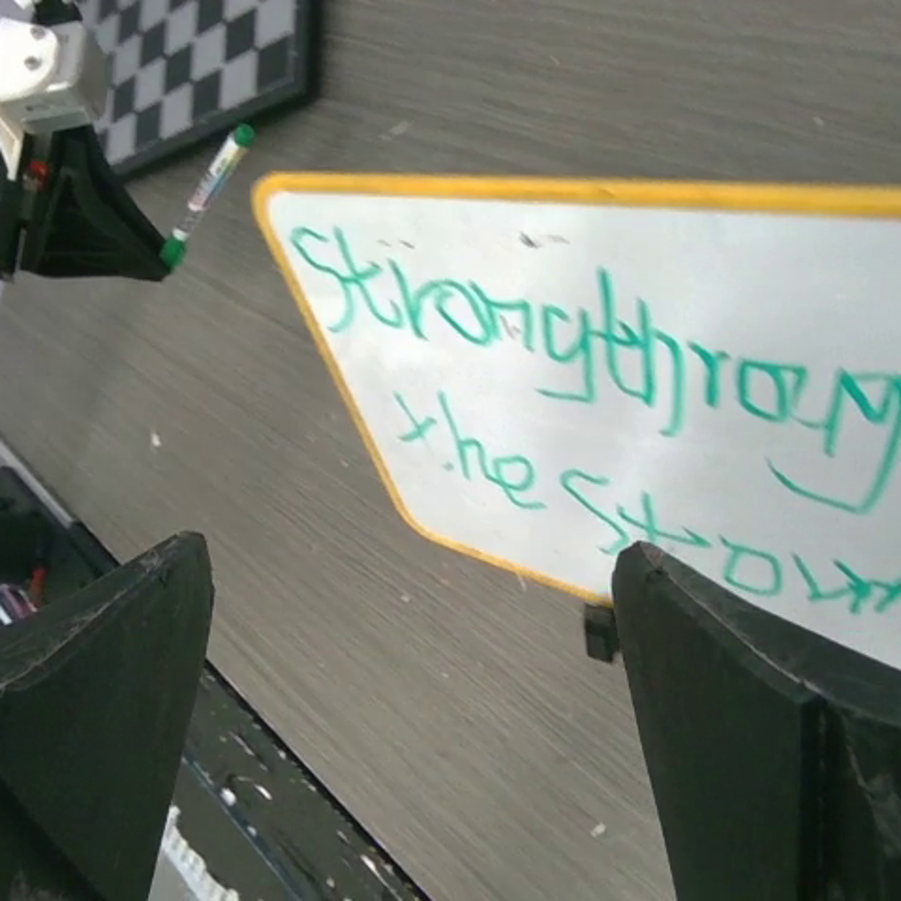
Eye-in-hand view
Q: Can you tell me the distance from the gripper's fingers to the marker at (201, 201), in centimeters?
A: ~40.2 cm
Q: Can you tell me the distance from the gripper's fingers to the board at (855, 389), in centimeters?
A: ~14.0 cm
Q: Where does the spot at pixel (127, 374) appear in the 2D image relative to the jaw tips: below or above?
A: above
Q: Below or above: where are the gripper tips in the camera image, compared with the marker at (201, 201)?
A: below
